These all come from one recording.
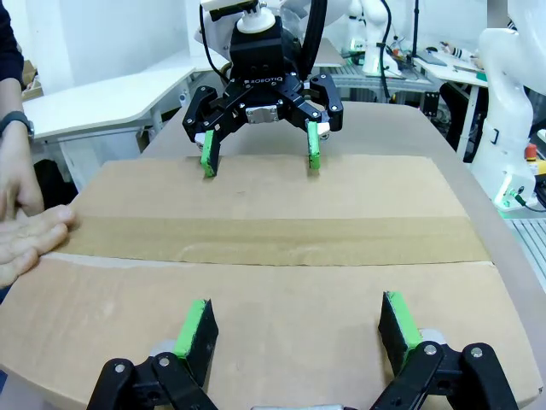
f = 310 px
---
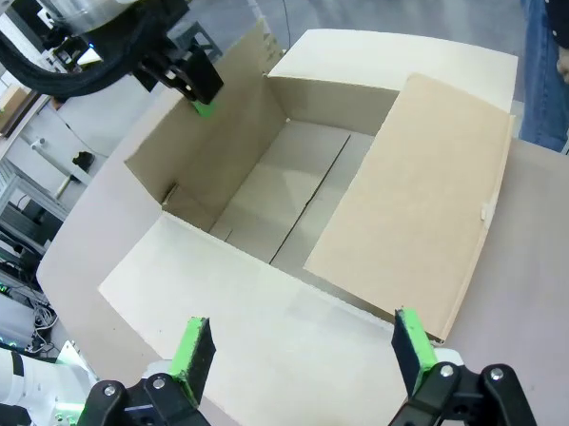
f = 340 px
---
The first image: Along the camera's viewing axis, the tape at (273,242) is 8.0 in out.
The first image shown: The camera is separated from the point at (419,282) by 6.3 in.
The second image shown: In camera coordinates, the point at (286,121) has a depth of 22.0 in.
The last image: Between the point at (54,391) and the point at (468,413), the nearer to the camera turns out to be the point at (468,413).
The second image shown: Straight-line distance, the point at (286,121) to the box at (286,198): 6.1 in.
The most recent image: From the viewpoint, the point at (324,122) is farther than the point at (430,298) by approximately 11.0 in.
